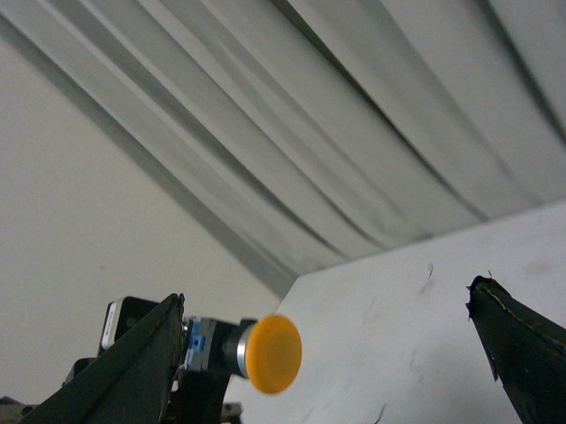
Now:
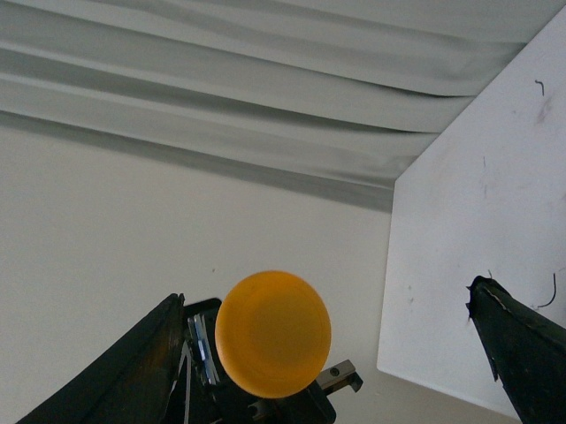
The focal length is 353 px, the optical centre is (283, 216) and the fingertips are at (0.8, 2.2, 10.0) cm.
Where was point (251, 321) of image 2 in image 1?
[270, 343]
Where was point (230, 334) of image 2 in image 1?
[258, 347]
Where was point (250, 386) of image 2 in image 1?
[258, 384]
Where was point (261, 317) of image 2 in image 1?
[275, 343]
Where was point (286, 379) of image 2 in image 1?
[278, 385]
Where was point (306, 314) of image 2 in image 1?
[295, 351]
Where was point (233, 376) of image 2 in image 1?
[251, 373]
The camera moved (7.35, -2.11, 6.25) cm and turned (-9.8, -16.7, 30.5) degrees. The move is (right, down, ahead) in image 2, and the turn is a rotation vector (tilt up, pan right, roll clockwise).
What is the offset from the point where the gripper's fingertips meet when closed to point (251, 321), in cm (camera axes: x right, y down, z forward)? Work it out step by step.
In image 1: (270, 343)
Lens distortion: small
With the camera's turn undone = (270, 343) rotated by (9.8, 16.7, -30.5) degrees = (421, 247)
Parallax in x = 421 - 251 = 170 px
Pixels from centre = 421 - 283 = 138 px
Depth = (focal length * move right - pixels from centre * move ahead) / parallax = (353 * 7.35 - 138 * 6.25) / 170 = (2594.55 - 862.5) / 170 = 1732.05 / 170 = 10.2 cm
Right of the camera = (x - centre x) * depth / focal length = (251 - 283) * 10.2 / 353 = -0.9 cm
Down from the camera = (y - centre y) * depth / focal length = (321 - 216) * 10.2 / 353 = 3.0 cm
From the fingertips = (right, down, depth) - fingertips = (-0.9, 3.0, 10.2) - (0.8, 2.2, 10.0) = (-1.7, 0.8, 0.2) cm
Between the fingers? yes
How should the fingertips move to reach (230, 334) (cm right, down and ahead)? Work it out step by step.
In image 1: (258, 347)
Lens distortion: small
With the camera's turn undone = (258, 347) rotated by (9.8, 16.7, -30.5) degrees = (412, 256)
Parallax in x = 412 - 230 = 182 px
Pixels from centre = 412 - 283 = 129 px
Depth = (focal length * move right - pixels from centre * move ahead) / parallax = (353 * 7.35 - 129 * 6.25) / 182 = (2594.55 - 806.25) / 182 = 1788.3 / 182 = 9.8 cm
Right of the camera = (x - centre x) * depth / focal length = (230 - 283) * 9.8 / 353 = -1.5 cm
Down from the camera = (y - centre y) * depth / focal length = (334 - 216) * 9.8 / 353 = 3.3 cm
From the fingertips = (right, down, depth) - fingertips = (-1.5, 3.3, 9.8) - (0.8, 2.2, 10.0) = (-2.3, 1.1, -0.2) cm
Between the fingers? maybe
